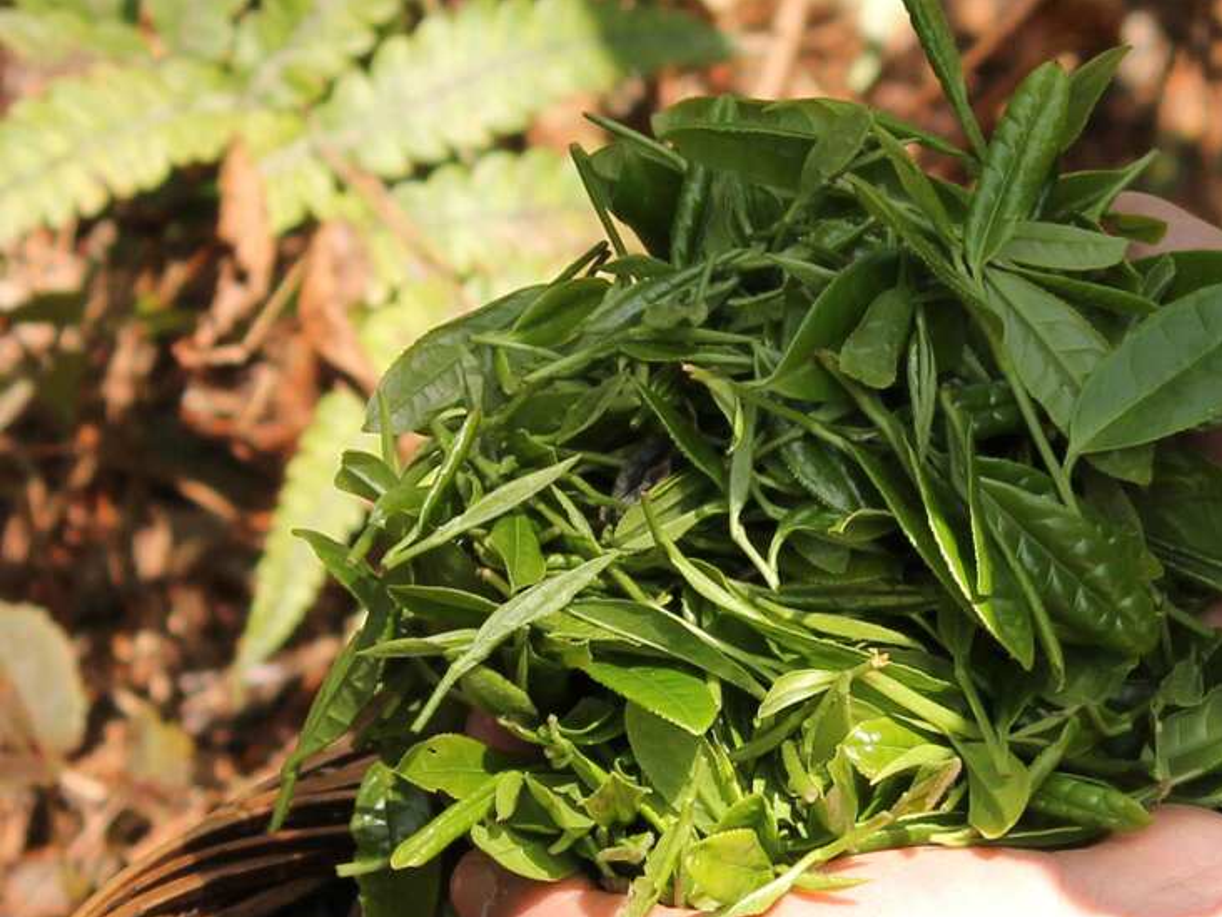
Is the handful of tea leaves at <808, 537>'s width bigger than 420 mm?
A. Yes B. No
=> B. No
